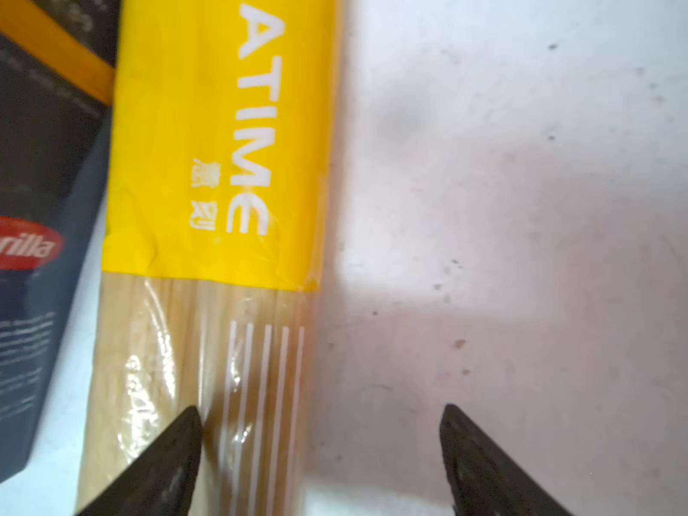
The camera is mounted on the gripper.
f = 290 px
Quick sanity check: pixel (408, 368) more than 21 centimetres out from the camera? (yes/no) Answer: No
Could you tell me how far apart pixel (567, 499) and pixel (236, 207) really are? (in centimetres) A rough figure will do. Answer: Approx. 14 centimetres
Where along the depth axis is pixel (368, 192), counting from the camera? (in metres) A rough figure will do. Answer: Approx. 0.11 metres
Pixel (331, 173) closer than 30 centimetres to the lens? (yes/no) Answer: Yes
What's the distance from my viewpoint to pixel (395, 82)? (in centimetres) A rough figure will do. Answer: Approx. 11 centimetres
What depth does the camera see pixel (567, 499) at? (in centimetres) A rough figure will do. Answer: Approx. 11 centimetres
